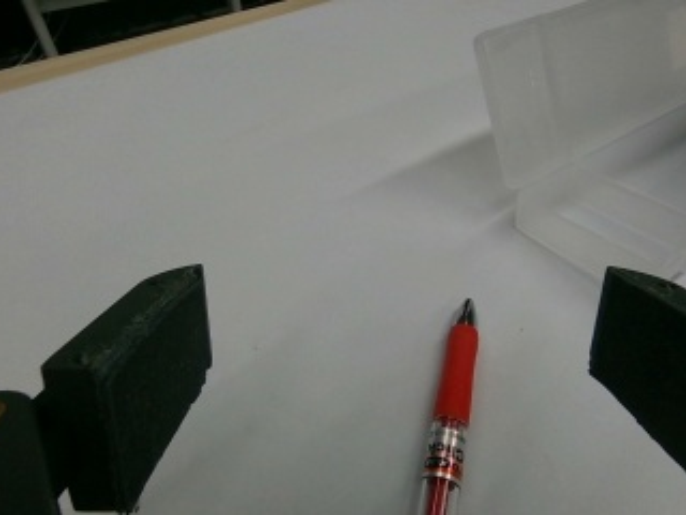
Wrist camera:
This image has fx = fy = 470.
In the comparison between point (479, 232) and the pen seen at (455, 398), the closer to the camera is the pen seen at (455, 398).
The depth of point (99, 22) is 161.5 centimetres.
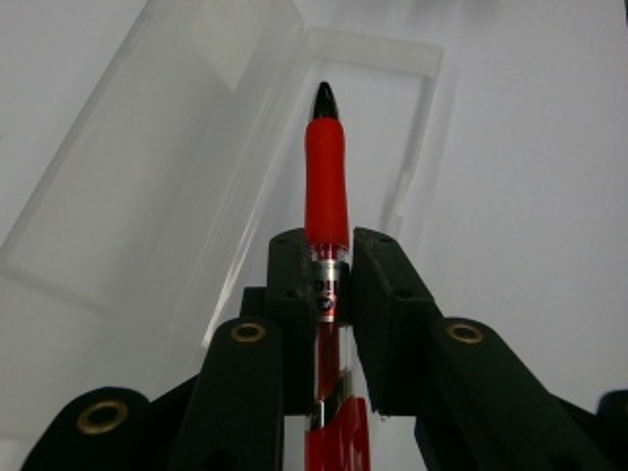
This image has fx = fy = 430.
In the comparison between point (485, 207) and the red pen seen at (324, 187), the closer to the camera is the red pen seen at (324, 187).
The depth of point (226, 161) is 21.5 centimetres.
